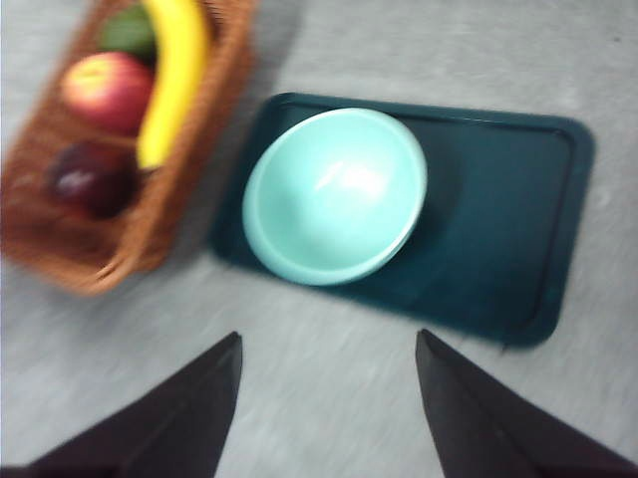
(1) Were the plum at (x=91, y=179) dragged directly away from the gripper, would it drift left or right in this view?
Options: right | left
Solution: left
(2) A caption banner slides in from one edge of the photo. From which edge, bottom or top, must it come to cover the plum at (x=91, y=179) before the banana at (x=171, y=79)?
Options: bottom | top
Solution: bottom
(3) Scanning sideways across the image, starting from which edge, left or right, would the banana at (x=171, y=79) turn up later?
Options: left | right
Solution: right
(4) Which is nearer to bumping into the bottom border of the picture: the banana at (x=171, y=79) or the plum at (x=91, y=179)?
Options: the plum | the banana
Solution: the plum
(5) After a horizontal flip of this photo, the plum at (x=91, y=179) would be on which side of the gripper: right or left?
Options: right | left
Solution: right
